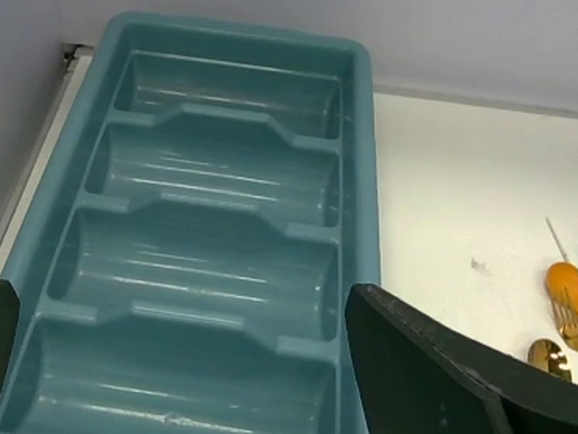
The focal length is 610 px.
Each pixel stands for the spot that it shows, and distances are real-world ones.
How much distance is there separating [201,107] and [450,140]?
1.030 feet

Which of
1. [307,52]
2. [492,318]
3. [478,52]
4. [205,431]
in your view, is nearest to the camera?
[205,431]

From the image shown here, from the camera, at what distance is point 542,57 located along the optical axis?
796 millimetres

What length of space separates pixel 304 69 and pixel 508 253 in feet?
0.97

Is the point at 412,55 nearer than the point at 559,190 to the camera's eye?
No

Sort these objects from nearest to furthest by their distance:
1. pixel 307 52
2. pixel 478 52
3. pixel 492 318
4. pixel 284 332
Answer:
pixel 284 332 < pixel 492 318 < pixel 307 52 < pixel 478 52

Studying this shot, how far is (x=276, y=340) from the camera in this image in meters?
0.49

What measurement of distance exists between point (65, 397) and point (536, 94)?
686 mm

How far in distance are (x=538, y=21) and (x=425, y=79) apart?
5.56 inches

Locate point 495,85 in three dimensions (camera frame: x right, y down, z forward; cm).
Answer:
(26.2, -16.9, 83.0)

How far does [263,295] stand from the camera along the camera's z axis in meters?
0.57

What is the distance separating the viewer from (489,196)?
0.71 metres

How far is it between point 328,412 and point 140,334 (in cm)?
16.1

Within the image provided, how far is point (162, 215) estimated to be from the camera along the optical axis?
1.821ft

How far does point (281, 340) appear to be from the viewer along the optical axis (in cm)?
49.7

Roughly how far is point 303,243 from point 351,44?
0.26m

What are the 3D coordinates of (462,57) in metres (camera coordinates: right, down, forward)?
(0.213, -0.199, 0.799)

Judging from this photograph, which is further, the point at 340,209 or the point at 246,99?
the point at 246,99

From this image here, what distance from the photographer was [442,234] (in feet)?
2.19

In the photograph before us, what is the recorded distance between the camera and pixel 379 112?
30.79 inches

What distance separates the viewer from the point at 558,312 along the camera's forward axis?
24.56 inches

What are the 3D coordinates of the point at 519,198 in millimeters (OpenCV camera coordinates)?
(253, -21, 720)

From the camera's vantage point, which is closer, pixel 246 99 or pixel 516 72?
pixel 246 99
